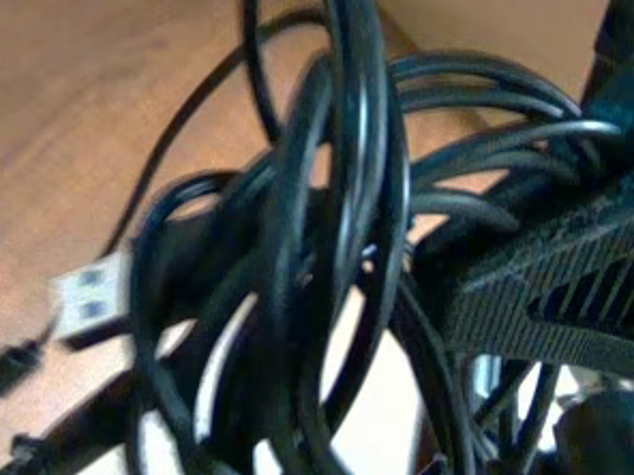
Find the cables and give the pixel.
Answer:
[322,247]

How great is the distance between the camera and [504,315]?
11.4 centimetres

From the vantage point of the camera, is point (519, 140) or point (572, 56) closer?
point (519, 140)

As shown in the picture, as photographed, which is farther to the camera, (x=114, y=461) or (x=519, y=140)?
(x=114, y=461)

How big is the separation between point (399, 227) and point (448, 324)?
0.080 ft

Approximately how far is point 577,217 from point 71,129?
0.347m

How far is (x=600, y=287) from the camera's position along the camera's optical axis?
0.122 metres

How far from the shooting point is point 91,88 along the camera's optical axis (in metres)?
0.428

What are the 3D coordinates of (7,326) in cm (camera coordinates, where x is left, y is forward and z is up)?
(14.4, 31.4, -4.1)

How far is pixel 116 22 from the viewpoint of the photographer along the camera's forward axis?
0.475 m

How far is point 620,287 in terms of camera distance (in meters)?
0.123

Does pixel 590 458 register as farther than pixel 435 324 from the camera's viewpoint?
Yes

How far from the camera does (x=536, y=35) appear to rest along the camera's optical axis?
2.631 ft

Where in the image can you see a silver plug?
(91,298)

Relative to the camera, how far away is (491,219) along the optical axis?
11.0 cm

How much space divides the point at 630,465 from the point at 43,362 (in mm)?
288

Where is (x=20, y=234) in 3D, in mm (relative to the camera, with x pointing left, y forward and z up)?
(150, 343, 2)

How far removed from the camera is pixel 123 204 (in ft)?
1.311

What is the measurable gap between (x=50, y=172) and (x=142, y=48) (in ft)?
0.482
